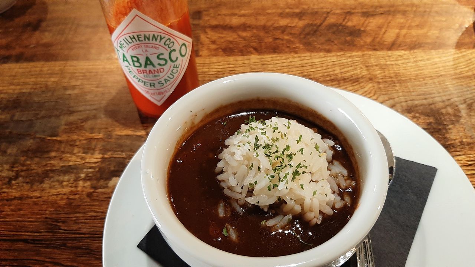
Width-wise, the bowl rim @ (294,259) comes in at 4.1 in.
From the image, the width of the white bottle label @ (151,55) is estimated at 2.1 in.
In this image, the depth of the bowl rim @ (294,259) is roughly 7.9 in.
